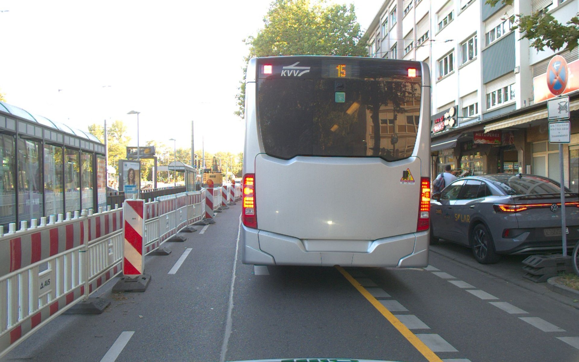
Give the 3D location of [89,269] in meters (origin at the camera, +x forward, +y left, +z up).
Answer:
(5.68, 2.39, -1.01)

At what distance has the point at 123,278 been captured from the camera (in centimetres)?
680

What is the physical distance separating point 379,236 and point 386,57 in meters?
2.23

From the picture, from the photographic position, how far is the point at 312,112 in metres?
6.25

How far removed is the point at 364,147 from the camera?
20.6 feet

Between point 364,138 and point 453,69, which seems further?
point 453,69

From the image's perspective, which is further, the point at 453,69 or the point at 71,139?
the point at 453,69

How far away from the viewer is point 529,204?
8.34 metres

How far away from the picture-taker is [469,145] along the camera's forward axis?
82.6 ft

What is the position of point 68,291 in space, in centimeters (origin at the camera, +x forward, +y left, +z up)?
(509, 236, -113)

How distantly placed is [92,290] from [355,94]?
4.04 metres

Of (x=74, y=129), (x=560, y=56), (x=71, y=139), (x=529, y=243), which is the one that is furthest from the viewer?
(x=74, y=129)

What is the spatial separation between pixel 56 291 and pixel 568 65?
24.4 feet

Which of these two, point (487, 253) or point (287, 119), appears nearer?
point (287, 119)

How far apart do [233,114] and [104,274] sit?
3762 cm

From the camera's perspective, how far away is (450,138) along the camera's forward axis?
2205 cm

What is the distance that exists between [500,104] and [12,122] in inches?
751

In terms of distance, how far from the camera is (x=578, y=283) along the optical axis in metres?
6.80

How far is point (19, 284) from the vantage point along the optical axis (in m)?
4.01

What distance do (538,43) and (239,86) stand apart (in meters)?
42.1

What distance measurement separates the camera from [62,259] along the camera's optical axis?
4.90 m

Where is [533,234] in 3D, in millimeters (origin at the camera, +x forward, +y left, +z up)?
(8328, -4083, -920)

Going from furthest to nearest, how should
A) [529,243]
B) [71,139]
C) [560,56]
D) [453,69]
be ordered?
[453,69]
[71,139]
[529,243]
[560,56]
